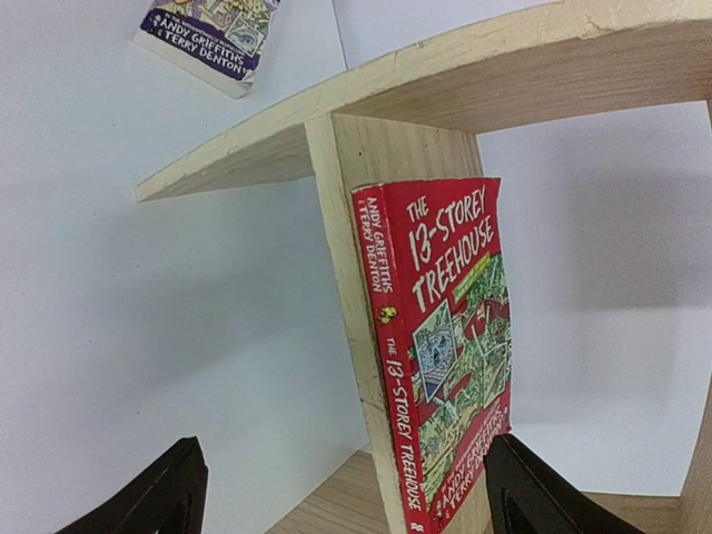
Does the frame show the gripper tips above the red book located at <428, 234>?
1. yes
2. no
2
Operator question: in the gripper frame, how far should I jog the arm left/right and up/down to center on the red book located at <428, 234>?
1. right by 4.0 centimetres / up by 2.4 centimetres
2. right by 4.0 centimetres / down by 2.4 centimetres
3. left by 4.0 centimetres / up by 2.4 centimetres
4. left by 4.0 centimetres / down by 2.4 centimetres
1
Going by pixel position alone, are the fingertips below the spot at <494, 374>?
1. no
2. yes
2
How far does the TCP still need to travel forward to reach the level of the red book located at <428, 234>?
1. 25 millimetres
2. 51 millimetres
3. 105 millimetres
3
